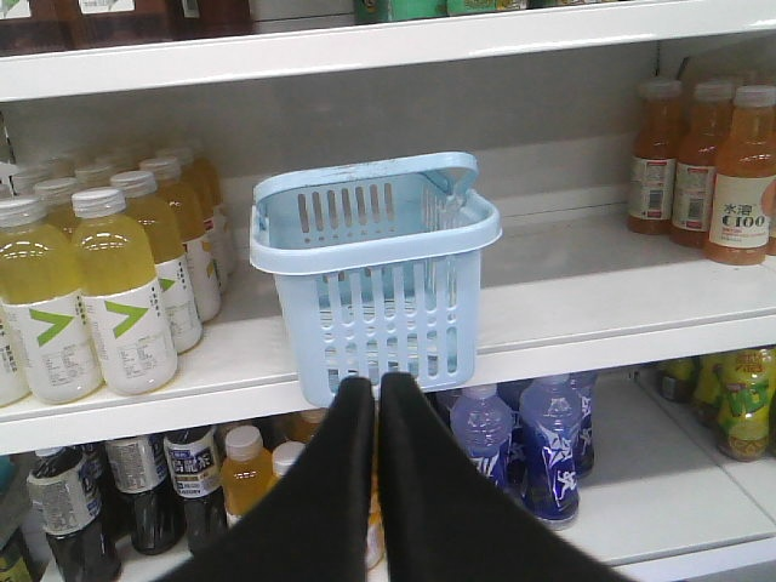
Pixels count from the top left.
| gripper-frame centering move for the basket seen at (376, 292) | right 7 mm and down 115 mm |
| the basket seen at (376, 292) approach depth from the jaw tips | 316 mm |
